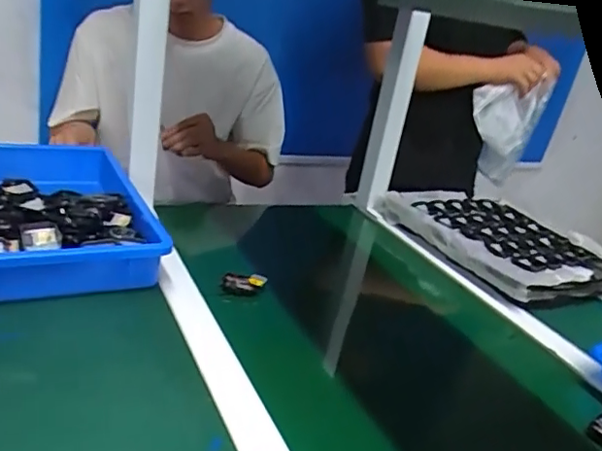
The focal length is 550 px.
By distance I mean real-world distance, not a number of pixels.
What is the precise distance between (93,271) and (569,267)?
0.675m

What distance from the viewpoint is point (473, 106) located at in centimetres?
111.9

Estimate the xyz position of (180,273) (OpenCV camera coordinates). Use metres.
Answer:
(-0.151, 0.060, 0.684)

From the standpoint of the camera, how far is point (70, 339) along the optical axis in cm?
53.7

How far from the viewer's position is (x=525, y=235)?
0.932m

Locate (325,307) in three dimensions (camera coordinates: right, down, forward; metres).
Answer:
(0.051, 0.168, 1.120)

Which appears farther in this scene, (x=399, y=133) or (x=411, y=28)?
(x=399, y=133)

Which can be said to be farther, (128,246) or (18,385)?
(128,246)

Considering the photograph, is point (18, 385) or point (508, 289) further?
point (508, 289)

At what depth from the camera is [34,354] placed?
1.667ft

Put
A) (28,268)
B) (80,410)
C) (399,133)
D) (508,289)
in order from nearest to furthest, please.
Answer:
(80,410), (28,268), (508,289), (399,133)

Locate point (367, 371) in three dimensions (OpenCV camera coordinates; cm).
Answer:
(22.1, 48.5, 181.7)

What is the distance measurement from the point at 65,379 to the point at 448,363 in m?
1.458

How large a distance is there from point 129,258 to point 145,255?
0.017 m

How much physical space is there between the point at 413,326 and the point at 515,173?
652mm

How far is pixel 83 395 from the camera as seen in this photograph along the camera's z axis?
470 mm

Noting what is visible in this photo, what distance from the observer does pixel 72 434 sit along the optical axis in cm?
44.2

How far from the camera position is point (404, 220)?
0.925m

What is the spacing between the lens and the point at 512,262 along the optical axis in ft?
2.704

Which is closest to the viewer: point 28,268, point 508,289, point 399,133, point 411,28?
point 28,268

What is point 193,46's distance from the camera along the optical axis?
42.08 inches

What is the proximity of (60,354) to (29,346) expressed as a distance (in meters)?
0.032
